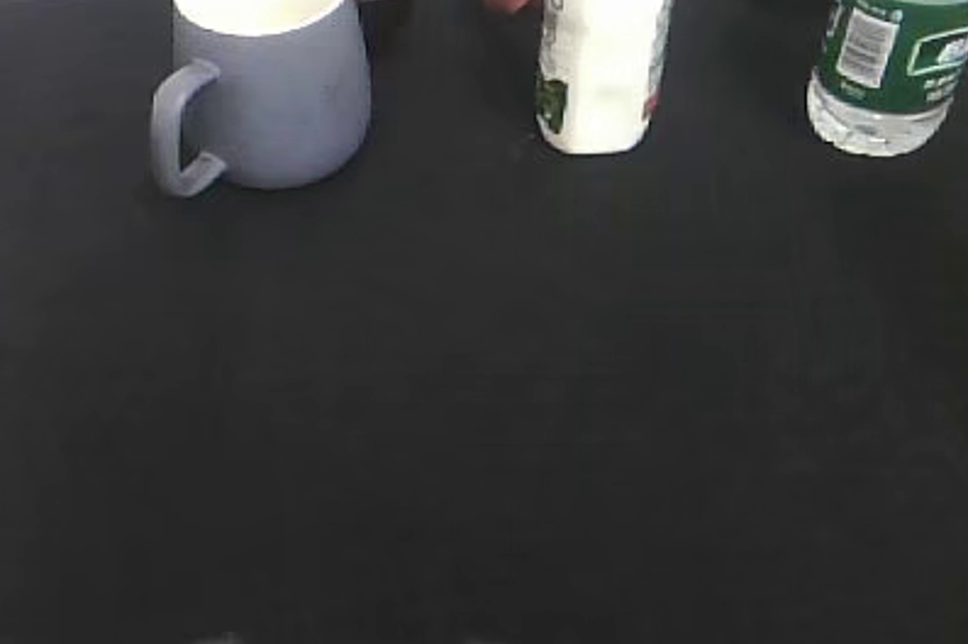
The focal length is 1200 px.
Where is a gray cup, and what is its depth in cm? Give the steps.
Position in the image: (266, 96)
Opposite edges: (179, 68), (366, 68)
Span in pixels = 366 − 179 = 187 px
True span ≈ 8.4 cm
Depth = focal length × true span / span in pixels = 1200 × 8.4 / 187 = 53.9 cm
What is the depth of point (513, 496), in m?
0.420
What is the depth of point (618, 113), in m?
0.534
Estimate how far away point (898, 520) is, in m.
0.403
